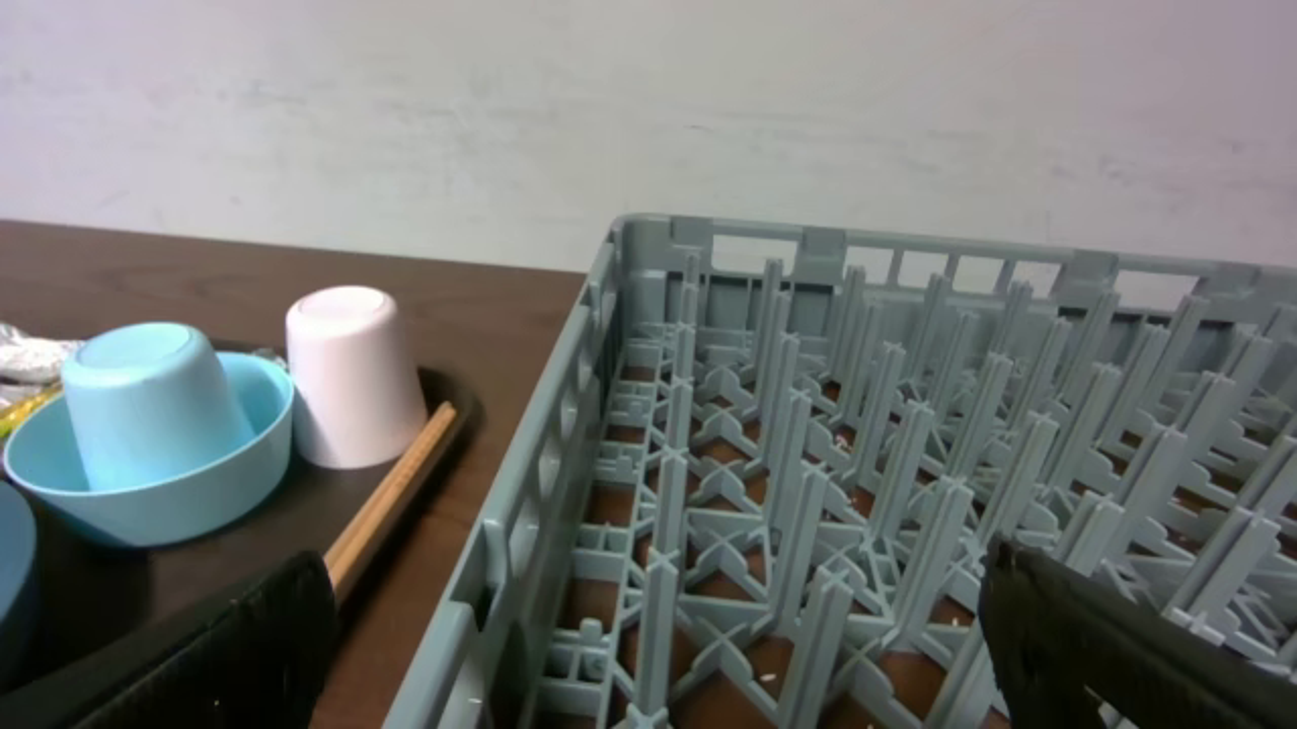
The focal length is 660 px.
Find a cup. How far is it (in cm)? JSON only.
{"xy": [361, 412], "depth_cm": 34.8}
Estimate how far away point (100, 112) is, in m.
0.604
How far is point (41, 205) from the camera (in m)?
0.661
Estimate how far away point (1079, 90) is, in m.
0.496
